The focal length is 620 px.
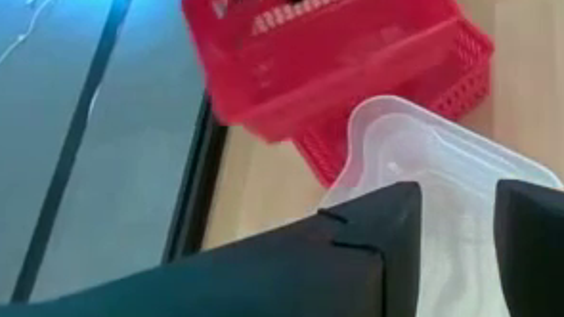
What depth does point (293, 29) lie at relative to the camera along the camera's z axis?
45.0 cm

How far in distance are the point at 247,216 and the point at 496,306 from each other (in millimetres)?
213

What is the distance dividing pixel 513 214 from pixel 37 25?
2719 millimetres

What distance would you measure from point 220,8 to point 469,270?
0.244 m

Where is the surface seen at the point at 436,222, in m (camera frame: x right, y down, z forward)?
(0.109, 0.045, 0.429)

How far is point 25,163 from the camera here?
220.8 cm

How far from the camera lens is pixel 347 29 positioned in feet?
1.505

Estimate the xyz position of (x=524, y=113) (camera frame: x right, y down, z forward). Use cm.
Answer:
(17.8, -3.2, 43.3)

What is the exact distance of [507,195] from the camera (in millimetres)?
96

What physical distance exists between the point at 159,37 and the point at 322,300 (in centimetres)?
222.1

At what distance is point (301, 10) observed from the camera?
0.446m

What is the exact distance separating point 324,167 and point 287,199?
0.201 feet

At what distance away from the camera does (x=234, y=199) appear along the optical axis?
21.01 inches

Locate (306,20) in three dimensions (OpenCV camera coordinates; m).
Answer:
(0.019, -0.101, 0.449)

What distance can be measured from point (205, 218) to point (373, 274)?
481 mm

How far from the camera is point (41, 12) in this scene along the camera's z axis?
2.624 m

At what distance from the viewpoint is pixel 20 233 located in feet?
6.735

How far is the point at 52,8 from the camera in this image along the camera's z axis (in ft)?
8.493
